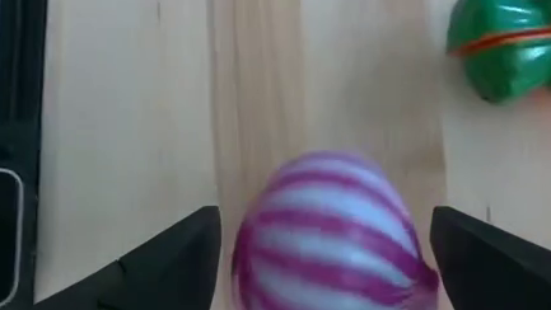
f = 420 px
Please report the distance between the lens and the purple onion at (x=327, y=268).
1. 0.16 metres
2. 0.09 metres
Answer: 2
